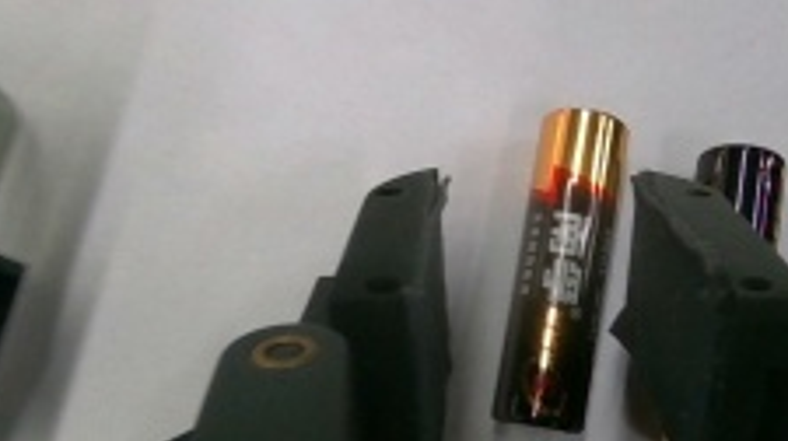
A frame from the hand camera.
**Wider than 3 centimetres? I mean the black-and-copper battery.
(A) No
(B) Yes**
(A) No

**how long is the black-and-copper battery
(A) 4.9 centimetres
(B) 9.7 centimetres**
(A) 4.9 centimetres

